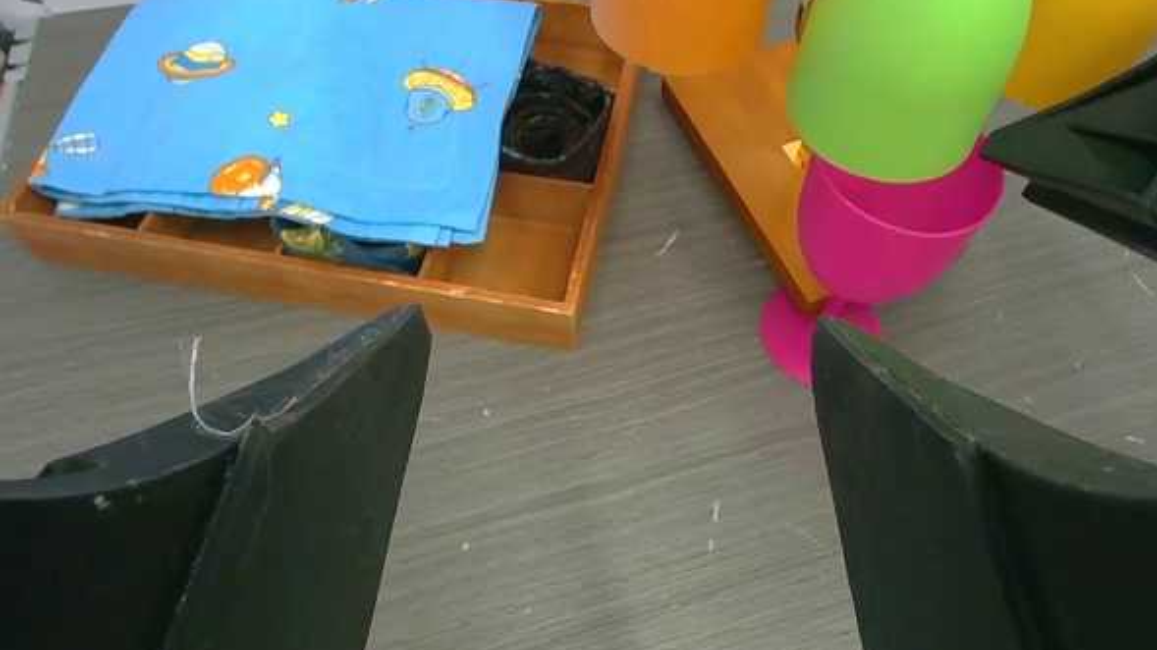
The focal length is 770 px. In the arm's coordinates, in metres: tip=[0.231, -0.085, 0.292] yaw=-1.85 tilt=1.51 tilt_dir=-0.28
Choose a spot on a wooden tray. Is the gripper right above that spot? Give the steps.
Wooden tray: pixel (539, 307)
Where the gripper would land: (606, 615)
Error right in the image ≈ -0.039 m
Error up in the image ≈ 0.145 m
Image right, in the arm's axes = (cos(yaw), sin(yaw)) = (cos(-1.85), sin(-1.85)) = (-0.276, -0.961)
Image up, in the arm's axes = (-sin(yaw), cos(yaw)) = (0.961, -0.276)
Move = error right * image right + error up * image up = -0.039 * (-0.276, -0.961) + 0.145 * (0.961, -0.276) = (0.150, -0.003) m
Goal = tip + move = (0.231, -0.085) + (0.150, -0.003) = (0.381, -0.088) m
Length of the move = sqrt(0.150^2 + (-0.003)^2) = 0.150 m
Lined up (within 0.02 m)? 0.150 >= 0.02, so no
